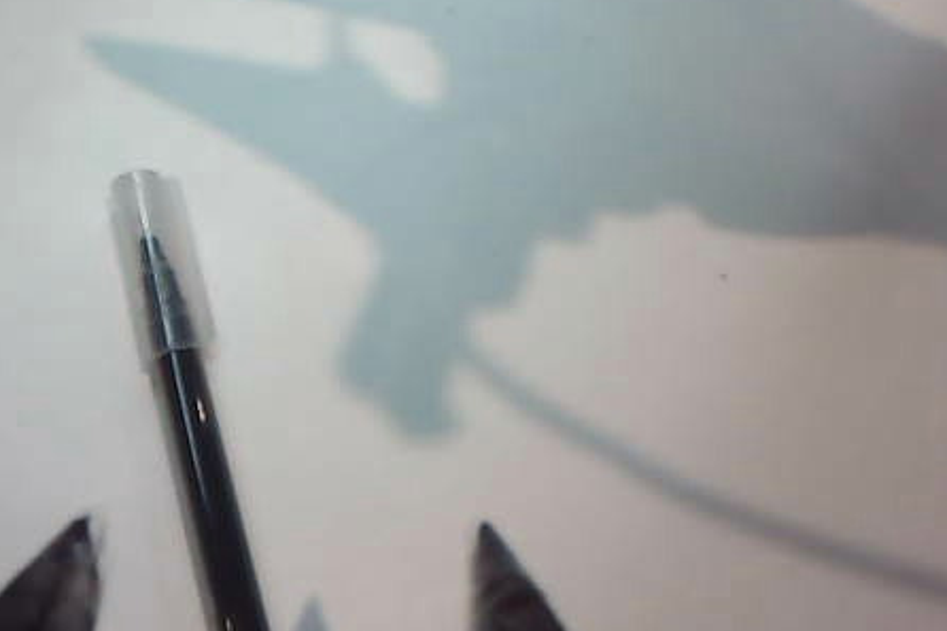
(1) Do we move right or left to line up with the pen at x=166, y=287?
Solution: left
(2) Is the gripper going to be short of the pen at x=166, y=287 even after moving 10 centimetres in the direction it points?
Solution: No
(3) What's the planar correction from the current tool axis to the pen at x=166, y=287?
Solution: Left 2.9 centimetres and down 2.3 centimetres
